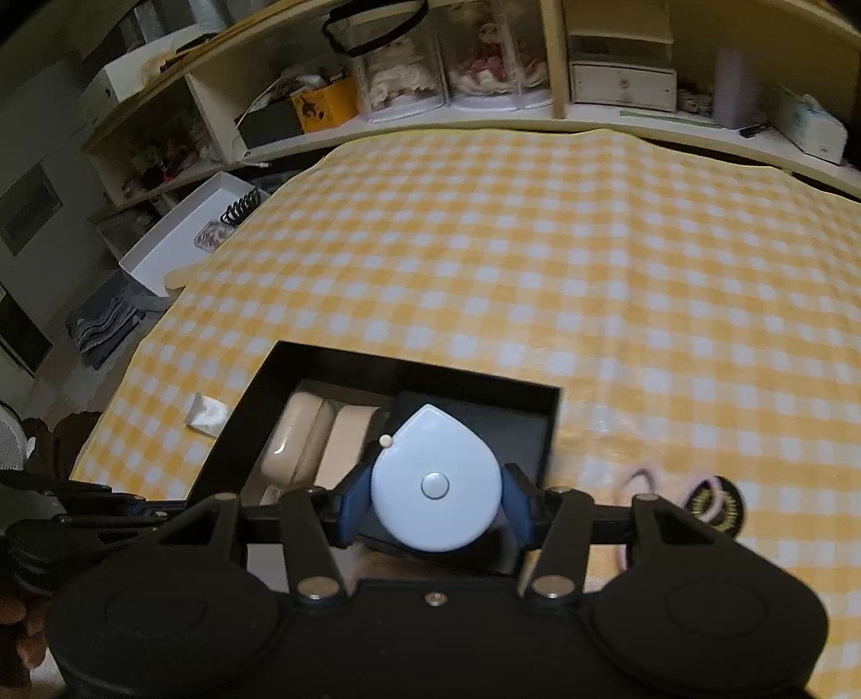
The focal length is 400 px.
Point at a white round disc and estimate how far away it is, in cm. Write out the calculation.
Position in the image: (437, 479)
Edge pixels: (388, 446), (486, 529)
Size in pixels = sqrt((486 - 388)^2 + (529 - 446)^2) = 128 px
Physical size: about 4.4 cm
Depth = focal length * physical size / size in pixels = 400 * 4.4 / 128 = 13.8 cm
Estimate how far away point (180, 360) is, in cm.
36.8
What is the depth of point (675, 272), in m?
0.317
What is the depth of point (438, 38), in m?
0.503
